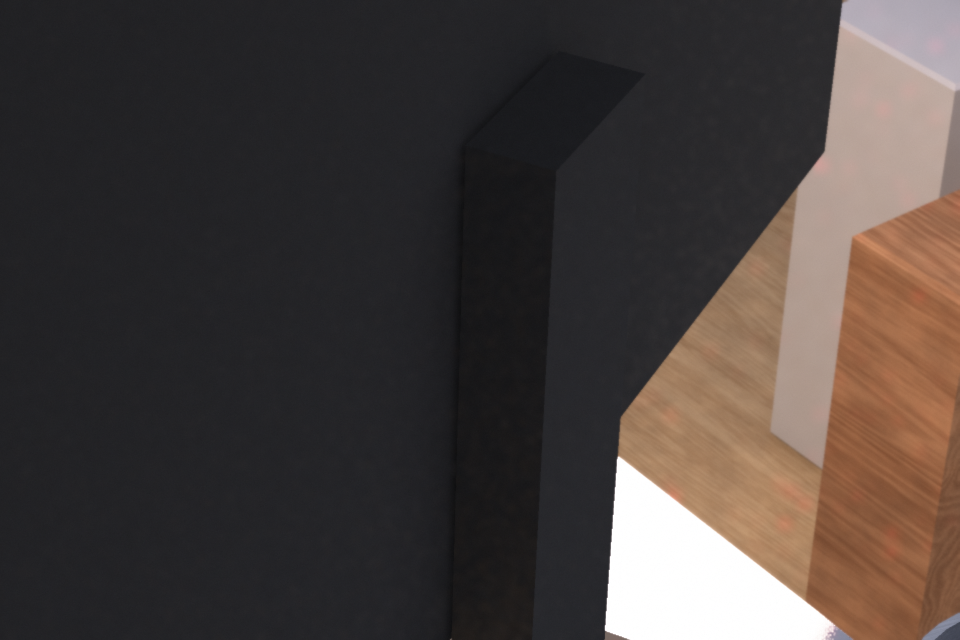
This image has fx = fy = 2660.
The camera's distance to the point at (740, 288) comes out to 281 cm.
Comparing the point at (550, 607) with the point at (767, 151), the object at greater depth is the point at (767, 151).
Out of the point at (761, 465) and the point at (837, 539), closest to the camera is the point at (837, 539).
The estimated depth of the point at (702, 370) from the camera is 268 cm.
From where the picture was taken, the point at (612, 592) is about 95 cm away.
